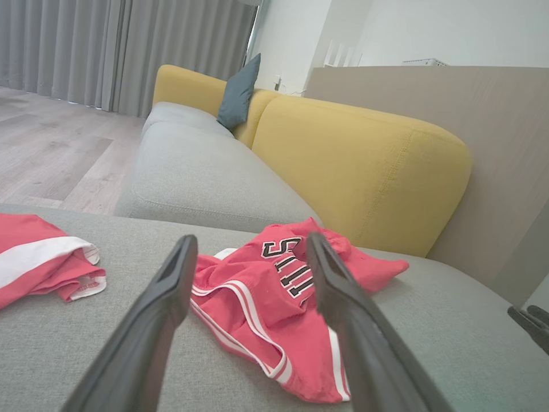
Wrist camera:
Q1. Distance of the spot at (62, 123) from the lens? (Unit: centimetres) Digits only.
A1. 211.3

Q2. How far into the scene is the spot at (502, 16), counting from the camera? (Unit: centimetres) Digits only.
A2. 109.6

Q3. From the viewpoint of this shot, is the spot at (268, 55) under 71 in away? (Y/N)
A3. N

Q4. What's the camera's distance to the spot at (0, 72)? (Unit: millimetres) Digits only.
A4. 2687

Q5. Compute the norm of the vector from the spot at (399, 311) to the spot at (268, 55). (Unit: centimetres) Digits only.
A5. 285.9

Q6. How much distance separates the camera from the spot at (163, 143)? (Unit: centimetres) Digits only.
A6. 99.0

